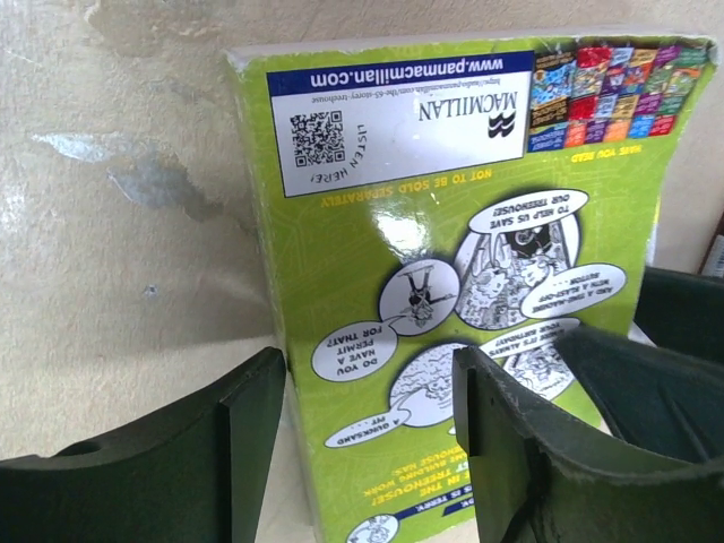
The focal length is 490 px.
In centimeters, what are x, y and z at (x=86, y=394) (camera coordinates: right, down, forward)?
(-8.1, 3.7, 15.0)

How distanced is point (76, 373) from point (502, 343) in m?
0.13

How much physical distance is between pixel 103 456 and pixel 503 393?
0.241 ft

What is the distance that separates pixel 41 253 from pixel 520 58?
130mm

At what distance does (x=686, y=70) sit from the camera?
13.3cm

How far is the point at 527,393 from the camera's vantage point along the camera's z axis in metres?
0.10

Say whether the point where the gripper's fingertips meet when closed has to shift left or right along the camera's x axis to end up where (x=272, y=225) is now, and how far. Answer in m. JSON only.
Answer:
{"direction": "left", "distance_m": 0.026}

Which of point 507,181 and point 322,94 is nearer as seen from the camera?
point 322,94

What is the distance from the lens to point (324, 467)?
16.5cm

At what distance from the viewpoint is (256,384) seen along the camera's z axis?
115 millimetres

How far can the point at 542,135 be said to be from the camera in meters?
0.13

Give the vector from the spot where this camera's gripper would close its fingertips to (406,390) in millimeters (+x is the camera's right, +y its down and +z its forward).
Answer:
(11, 13, 13)

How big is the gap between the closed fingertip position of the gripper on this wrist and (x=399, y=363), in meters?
0.01

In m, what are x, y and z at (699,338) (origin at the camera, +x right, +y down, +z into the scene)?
(0.139, 0.028, 0.188)

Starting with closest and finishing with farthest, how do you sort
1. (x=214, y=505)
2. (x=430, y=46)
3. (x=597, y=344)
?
(x=214, y=505), (x=430, y=46), (x=597, y=344)

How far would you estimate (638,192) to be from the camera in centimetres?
15.3

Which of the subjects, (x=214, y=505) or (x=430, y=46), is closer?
(x=214, y=505)

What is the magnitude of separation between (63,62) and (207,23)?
0.03 metres

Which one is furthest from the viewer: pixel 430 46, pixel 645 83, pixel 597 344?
pixel 597 344

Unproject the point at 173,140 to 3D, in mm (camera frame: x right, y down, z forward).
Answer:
(-47, -33, 126)

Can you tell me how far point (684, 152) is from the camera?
19.3cm

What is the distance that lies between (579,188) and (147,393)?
149 millimetres

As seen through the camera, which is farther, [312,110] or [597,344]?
[597,344]

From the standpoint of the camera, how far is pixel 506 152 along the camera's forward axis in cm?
13.1

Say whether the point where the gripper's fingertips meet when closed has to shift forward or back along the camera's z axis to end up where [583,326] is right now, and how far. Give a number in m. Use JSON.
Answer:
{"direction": "forward", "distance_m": 0.023}

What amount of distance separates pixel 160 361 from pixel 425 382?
8.4 cm

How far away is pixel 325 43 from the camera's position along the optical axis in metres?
0.12
